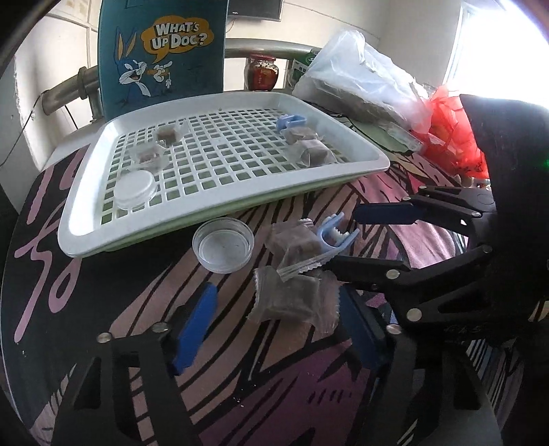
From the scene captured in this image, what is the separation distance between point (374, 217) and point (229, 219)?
0.114m

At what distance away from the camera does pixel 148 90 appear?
11.06 inches

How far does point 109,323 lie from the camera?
93 mm

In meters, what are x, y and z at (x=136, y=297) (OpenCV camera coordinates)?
(-0.090, 0.043, 0.110)

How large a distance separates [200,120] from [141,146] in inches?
4.69

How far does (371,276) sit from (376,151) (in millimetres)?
167

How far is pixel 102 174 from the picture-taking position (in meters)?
0.162

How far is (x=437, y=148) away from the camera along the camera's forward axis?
0.304 metres

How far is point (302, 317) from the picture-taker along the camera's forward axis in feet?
0.357

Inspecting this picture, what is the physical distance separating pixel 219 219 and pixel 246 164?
0.073m

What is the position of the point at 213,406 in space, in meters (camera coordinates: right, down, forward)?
(-0.033, 0.092, 0.078)

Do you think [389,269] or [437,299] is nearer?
[437,299]

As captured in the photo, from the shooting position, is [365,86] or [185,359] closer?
[185,359]

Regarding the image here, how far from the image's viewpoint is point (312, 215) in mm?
176

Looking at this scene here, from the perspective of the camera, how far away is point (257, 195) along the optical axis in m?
0.131

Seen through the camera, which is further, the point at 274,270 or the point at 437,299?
the point at 274,270

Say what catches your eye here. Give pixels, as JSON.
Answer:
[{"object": "clear packet", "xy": [292, 300]}]

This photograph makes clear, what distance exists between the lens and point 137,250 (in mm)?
130
